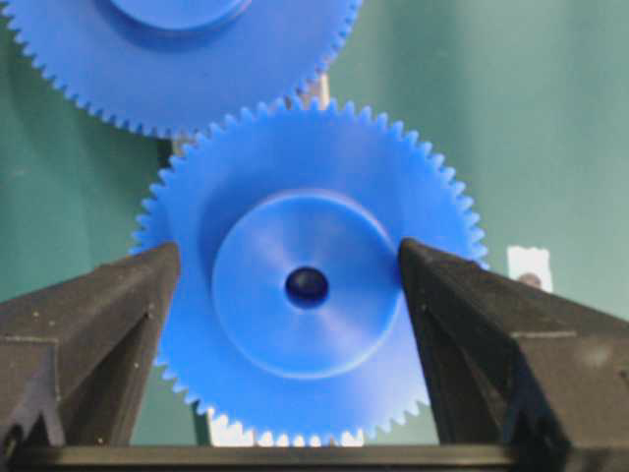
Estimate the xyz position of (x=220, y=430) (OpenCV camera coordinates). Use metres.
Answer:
(-0.031, 0.076, 0.238)

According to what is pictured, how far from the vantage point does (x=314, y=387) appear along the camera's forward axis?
159 mm

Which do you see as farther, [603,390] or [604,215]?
[604,215]

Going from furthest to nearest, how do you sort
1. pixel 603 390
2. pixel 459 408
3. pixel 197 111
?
pixel 197 111 > pixel 459 408 > pixel 603 390

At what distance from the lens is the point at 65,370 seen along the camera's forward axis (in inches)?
3.98

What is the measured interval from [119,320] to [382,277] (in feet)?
0.202

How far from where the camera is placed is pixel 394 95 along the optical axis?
220mm

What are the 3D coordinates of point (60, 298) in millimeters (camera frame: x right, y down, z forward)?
(-44, 12, 114)

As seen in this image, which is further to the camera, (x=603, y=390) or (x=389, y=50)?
(x=389, y=50)

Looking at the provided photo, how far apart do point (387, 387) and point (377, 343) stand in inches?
0.58

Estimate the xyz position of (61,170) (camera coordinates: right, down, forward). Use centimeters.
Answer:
(-9.1, -2.3, 23.4)

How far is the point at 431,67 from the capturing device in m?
0.217

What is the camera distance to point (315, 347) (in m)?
0.151

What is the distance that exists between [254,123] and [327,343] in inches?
2.23

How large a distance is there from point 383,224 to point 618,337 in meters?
0.067

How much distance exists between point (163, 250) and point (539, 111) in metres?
0.138

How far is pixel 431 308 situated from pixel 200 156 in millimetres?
66

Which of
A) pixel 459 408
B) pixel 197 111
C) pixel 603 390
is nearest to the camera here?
pixel 603 390

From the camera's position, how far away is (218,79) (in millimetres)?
186

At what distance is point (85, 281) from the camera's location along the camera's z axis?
12.5 cm

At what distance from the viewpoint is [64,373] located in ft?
0.332

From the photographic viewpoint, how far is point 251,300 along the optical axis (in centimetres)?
14.9

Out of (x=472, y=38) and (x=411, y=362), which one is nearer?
(x=411, y=362)
